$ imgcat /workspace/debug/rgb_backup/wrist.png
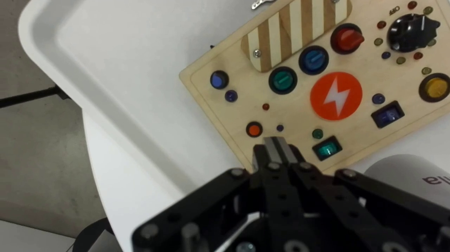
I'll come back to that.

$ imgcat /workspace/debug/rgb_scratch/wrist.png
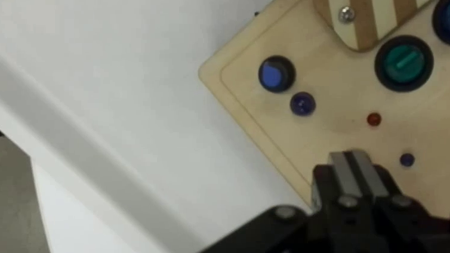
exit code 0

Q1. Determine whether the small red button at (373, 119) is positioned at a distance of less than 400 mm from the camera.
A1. yep

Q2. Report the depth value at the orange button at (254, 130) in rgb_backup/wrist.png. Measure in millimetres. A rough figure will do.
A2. around 213 mm

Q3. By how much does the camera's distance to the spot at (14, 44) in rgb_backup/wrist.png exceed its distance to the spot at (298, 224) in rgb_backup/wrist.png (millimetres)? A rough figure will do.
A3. around 927 mm

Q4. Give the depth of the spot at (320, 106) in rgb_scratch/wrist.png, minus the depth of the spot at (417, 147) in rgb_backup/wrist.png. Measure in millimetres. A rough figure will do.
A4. -62 mm

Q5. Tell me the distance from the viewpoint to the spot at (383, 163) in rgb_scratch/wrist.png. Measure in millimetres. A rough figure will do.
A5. around 173 mm

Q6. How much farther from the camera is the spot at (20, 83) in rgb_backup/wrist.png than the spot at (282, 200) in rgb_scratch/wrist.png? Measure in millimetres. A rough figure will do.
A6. 832 mm

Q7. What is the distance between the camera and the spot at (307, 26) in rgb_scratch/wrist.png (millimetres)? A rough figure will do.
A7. around 172 mm

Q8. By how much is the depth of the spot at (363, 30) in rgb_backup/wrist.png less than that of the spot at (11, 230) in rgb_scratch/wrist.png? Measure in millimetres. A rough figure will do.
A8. 1029 mm

